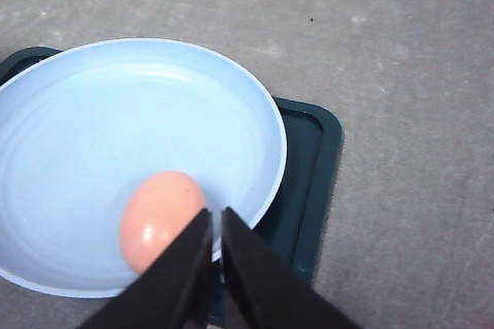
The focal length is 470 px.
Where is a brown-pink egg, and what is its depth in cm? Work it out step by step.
Position in the image: (166, 203)
Edge pixels: (122, 250), (189, 177)
Size in pixels = sqrt((189 - 122)^2 + (250 - 177)^2) = 99 px
True size: about 5.0 cm
Depth = focal length * true size / size in pixels = 470 * 5.0 / 99 = 23.7 cm
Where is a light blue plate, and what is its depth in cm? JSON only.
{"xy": [51, 157], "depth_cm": 30.9}
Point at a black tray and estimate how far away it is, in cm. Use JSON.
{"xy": [292, 223], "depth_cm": 27.4}
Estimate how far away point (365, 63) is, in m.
0.379
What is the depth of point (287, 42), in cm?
40.1
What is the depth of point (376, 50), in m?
0.390
